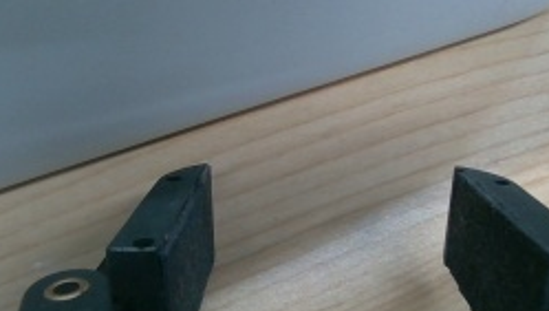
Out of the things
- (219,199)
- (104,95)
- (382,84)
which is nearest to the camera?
(104,95)

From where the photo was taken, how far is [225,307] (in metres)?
0.10

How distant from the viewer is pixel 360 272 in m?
0.11

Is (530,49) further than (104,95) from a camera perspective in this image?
Yes

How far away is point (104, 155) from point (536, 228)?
94 millimetres

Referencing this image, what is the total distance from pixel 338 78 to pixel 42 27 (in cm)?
7.9

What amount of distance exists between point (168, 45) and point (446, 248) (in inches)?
3.06

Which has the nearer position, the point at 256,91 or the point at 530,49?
the point at 256,91

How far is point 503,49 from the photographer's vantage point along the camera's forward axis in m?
0.15

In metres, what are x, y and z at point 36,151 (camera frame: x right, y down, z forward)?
(-0.049, -0.001, 0.100)

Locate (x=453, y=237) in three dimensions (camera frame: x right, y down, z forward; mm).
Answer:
(38, 18, 101)

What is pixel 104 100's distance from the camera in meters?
0.10

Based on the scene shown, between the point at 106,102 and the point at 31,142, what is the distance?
17mm

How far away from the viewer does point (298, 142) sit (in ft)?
0.41

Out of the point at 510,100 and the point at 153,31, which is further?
the point at 510,100

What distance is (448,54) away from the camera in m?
0.15

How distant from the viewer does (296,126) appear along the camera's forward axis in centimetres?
12.8

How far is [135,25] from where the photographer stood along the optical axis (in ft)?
0.27

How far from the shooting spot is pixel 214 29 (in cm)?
9.2

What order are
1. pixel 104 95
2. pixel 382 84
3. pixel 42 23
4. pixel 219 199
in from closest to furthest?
pixel 42 23
pixel 104 95
pixel 219 199
pixel 382 84

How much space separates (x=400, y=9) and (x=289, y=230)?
0.194ft

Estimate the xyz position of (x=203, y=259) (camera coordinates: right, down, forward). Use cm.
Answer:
(-1.3, 2.0, 9.2)

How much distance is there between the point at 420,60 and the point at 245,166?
0.215 ft
